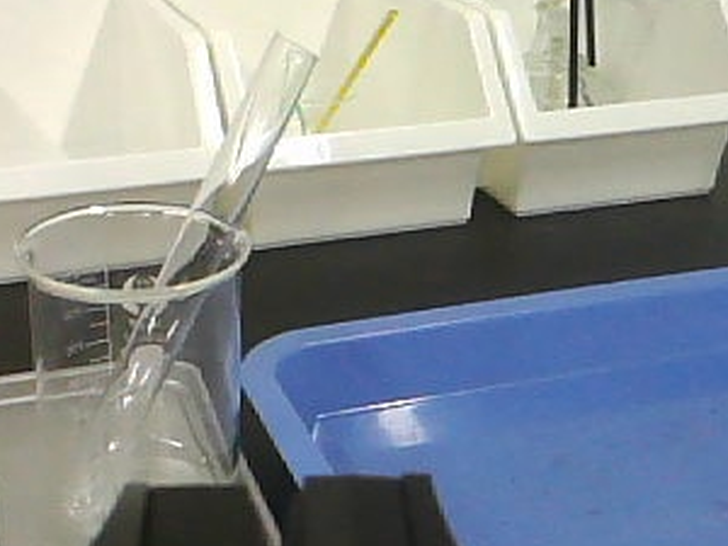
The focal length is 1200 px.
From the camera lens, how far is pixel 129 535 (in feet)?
0.325

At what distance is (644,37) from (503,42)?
0.160m

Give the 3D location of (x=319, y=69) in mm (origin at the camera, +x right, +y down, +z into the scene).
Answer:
(-31, -139, 804)

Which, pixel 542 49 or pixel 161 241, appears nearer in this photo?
pixel 161 241

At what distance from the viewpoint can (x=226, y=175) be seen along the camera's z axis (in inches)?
15.99

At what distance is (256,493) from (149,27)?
33.5 cm

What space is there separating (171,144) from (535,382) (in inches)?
9.44

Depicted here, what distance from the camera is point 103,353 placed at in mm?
370

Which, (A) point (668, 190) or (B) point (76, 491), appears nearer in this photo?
(B) point (76, 491)

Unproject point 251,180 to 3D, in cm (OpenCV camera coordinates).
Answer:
(-3.9, -3.2, 40.6)

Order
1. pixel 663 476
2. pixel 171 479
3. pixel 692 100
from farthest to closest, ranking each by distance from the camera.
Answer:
pixel 692 100 → pixel 663 476 → pixel 171 479

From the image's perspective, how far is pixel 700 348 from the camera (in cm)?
53.4

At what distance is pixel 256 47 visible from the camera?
31.38 inches

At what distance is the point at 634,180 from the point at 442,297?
17.6cm

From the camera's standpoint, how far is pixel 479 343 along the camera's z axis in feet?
1.630

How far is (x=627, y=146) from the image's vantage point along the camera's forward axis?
27.07 inches

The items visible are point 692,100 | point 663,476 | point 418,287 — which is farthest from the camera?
point 692,100

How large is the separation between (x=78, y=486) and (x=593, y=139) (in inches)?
14.81

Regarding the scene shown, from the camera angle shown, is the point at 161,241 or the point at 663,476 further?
the point at 663,476

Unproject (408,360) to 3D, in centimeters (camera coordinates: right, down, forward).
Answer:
(1.8, 3.6, 48.8)

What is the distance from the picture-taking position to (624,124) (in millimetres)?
662

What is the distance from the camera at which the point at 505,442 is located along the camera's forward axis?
1.539 ft

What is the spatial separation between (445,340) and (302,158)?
0.152 metres
